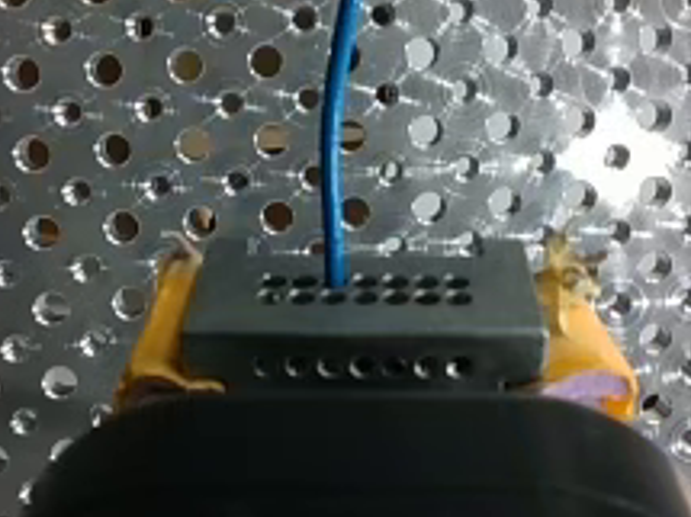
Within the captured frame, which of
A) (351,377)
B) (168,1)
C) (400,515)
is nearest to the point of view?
(400,515)

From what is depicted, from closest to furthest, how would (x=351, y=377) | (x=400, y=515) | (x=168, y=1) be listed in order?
(x=400, y=515) → (x=351, y=377) → (x=168, y=1)

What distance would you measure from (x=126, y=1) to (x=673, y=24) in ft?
0.47

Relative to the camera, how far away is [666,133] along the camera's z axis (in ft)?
0.87

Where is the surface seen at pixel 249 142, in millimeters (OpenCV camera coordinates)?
(-26, -31, 258)

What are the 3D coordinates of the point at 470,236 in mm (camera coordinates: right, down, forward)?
(35, -6, 270)

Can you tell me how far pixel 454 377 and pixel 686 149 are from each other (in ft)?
0.59

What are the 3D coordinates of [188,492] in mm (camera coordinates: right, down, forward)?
(-13, 19, 79)

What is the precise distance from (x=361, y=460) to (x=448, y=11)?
0.19 meters

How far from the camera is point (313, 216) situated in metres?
0.26

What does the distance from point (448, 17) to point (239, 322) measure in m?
0.17

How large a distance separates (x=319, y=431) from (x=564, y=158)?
0.20m

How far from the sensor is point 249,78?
0.25 meters

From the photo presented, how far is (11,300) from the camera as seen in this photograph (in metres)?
0.26

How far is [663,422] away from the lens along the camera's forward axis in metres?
0.28

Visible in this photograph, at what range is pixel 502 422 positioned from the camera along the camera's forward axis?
0.09 metres

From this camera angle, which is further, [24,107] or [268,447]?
[24,107]

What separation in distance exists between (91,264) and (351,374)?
0.17 metres

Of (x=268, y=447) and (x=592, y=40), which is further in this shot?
(x=592, y=40)

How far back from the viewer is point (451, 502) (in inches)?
3.06

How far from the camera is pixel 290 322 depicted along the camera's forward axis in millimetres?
110

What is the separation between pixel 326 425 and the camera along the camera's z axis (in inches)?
3.38

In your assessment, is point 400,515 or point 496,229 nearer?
point 400,515
